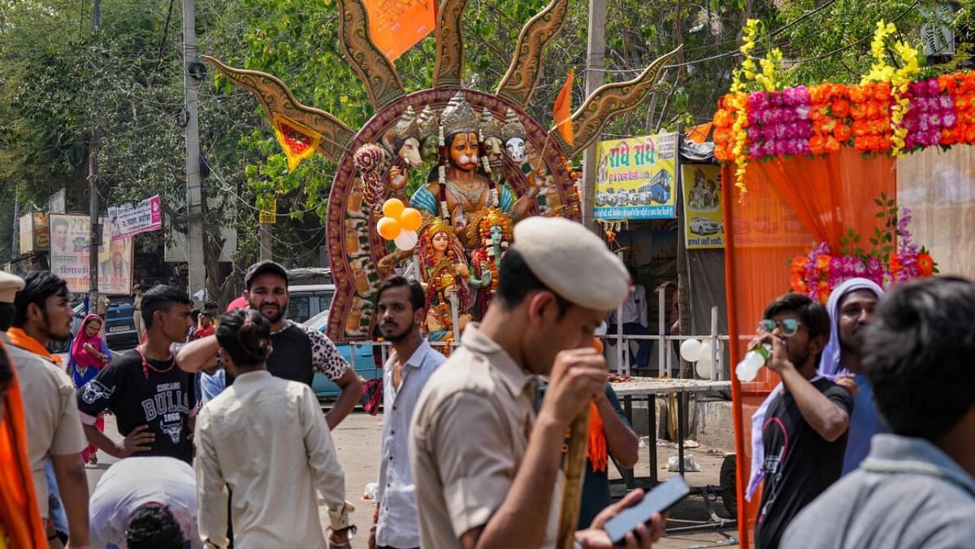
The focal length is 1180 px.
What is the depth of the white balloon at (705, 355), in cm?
1168.0
